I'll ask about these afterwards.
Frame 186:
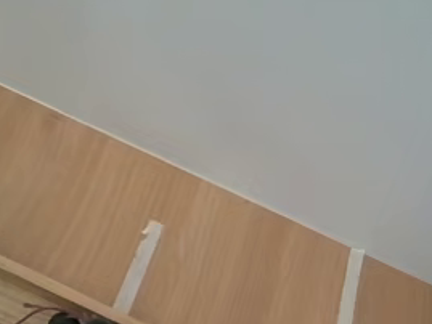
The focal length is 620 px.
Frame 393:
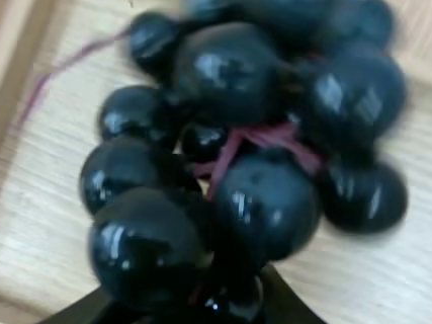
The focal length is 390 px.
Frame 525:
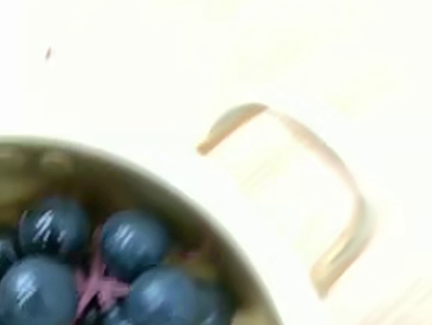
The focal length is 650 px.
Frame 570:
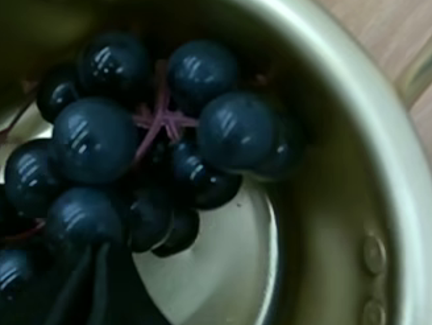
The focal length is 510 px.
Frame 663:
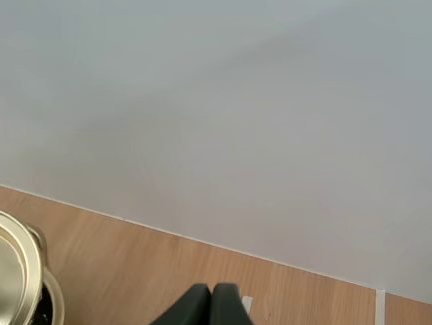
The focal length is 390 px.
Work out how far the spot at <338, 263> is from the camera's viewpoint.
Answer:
~18 inches
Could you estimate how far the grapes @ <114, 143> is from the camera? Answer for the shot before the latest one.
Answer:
~5 inches
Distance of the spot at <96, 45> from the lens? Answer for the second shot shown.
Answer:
~7 inches
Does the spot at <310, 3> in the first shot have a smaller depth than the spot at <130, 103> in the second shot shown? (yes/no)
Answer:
no
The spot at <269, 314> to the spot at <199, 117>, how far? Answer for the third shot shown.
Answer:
~4 inches
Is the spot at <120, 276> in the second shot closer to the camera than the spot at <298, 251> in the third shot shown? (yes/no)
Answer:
yes
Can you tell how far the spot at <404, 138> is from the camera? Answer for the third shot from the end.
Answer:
~11 inches
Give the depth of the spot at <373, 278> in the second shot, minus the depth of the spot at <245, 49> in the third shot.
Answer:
-4 inches
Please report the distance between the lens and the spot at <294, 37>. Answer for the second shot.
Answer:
~4 inches
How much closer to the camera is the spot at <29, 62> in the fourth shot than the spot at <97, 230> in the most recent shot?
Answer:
14 inches
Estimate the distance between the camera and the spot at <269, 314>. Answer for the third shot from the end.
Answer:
~6 inches
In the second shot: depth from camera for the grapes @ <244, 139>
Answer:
~4 inches
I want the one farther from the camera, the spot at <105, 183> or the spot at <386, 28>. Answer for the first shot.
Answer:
the spot at <105, 183>
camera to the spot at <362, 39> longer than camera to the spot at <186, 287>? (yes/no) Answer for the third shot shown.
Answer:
yes
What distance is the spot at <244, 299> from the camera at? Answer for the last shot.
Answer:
~18 inches
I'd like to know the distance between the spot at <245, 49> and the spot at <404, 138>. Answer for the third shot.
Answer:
~3 inches
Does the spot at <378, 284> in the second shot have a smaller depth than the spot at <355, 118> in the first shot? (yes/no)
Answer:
yes
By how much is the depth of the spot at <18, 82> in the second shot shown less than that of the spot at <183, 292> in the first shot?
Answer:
11 inches
